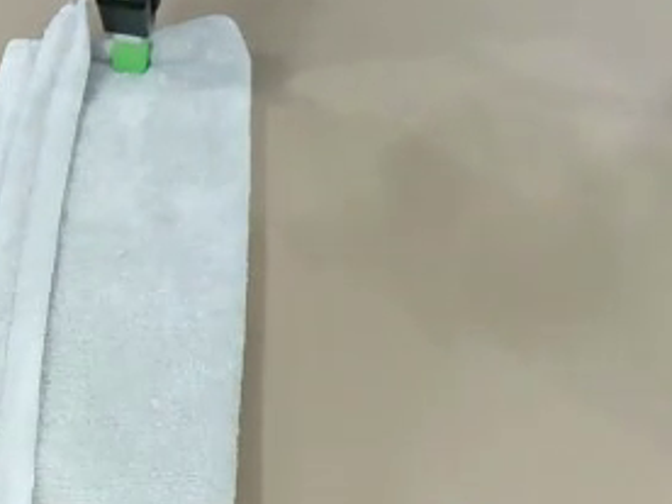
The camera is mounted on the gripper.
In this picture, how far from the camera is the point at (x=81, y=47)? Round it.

55 centimetres

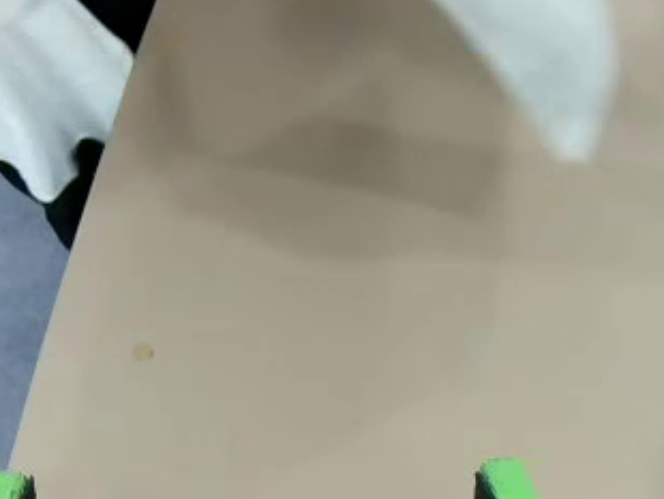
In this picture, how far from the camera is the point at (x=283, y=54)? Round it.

77 centimetres

